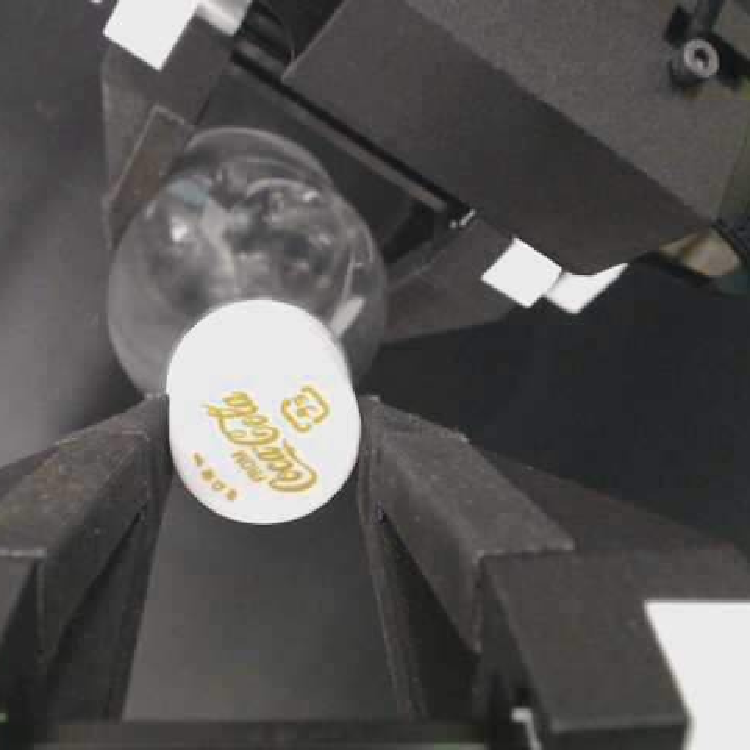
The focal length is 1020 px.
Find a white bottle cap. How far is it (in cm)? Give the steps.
Pixel: (263, 414)
Endpoints: (251, 301), (273, 522)
Apparent size = √((273 - 251)² + (522 - 301)²) = 222 px
True size ≈ 3.8 cm
Distance = focal length · true size / apparent size = 1020 · 3.8 / 222 = 17.5 cm
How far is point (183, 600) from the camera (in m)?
0.398
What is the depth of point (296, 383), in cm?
16.9
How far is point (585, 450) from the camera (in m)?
0.385
